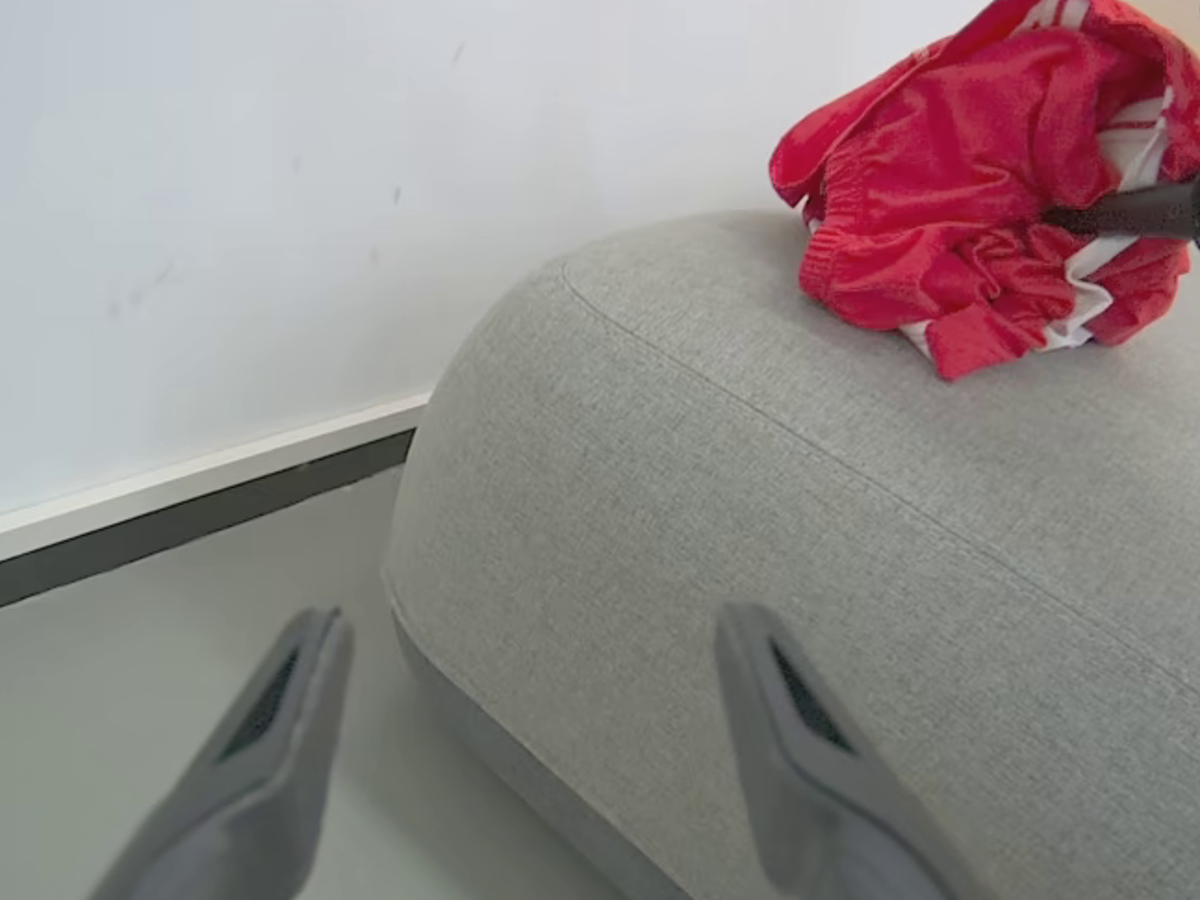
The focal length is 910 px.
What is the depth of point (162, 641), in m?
0.625
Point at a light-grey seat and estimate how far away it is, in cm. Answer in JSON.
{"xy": [1148, 574], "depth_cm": 33.8}
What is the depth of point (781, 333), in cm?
40.8
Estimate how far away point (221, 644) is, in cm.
63.9
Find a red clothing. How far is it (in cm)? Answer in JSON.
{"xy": [959, 143], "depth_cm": 38.7}
